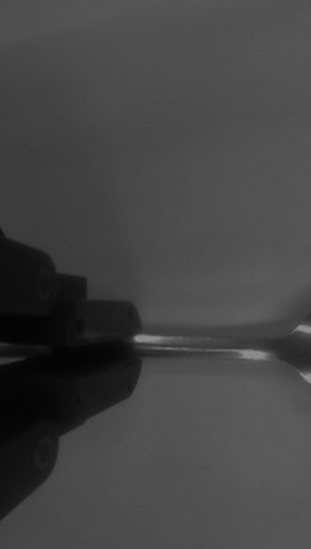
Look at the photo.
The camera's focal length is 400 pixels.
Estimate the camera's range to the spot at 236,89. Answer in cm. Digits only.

11.5

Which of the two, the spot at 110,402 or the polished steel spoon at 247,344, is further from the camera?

polished steel spoon at 247,344

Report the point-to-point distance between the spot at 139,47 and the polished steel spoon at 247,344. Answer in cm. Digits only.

8.8

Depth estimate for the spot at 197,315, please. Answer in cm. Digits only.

11.1

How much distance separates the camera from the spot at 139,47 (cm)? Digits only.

11.8

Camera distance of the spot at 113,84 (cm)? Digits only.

11.8

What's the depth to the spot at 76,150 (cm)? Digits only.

11.7

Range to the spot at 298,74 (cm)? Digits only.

11.4

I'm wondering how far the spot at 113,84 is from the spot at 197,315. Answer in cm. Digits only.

6.9

